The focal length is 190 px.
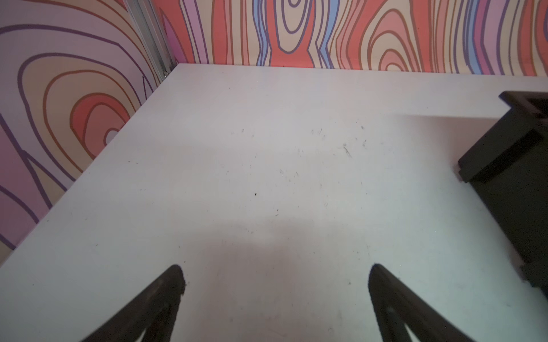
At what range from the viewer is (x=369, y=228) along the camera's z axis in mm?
177

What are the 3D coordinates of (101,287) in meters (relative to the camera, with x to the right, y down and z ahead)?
(-0.138, 0.088, 0.151)

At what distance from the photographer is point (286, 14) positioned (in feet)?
1.148

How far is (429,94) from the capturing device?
0.314 m

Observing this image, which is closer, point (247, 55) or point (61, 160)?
point (61, 160)

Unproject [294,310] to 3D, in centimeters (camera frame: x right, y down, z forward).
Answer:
(1.4, 9.8, 14.0)

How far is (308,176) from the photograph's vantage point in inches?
8.43

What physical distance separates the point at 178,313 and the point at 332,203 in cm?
15.5

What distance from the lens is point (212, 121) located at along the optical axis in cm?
27.7

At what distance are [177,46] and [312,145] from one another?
1.227 ft

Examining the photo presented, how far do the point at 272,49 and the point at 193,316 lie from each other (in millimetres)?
419

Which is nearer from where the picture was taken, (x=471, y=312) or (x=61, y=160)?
(x=471, y=312)

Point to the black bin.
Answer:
[510,165]

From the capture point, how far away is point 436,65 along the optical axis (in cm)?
38.2

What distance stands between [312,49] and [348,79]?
10.0 cm

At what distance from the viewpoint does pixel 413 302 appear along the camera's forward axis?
0.069 meters

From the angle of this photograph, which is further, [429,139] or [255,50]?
[255,50]

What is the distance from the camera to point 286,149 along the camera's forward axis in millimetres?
241
